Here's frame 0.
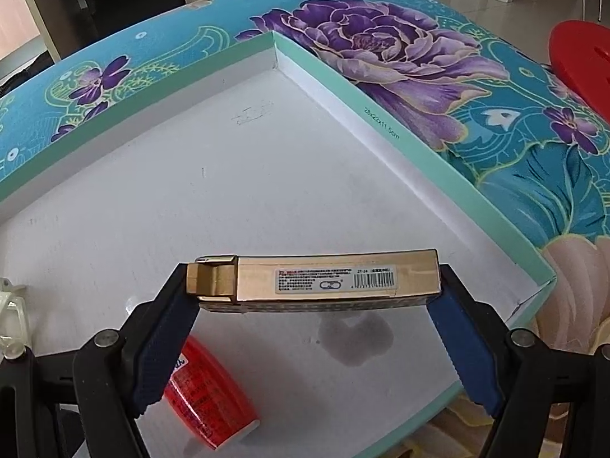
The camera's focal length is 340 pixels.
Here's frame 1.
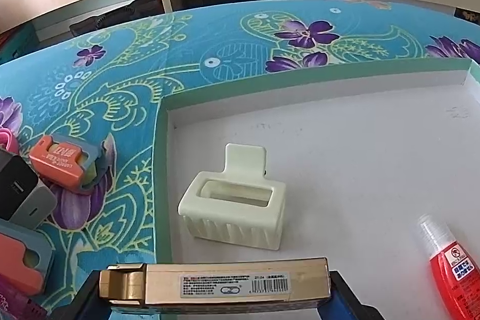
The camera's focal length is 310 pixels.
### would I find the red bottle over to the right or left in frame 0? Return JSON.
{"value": "left"}

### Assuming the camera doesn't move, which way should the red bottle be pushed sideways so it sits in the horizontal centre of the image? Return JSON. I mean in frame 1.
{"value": "left"}

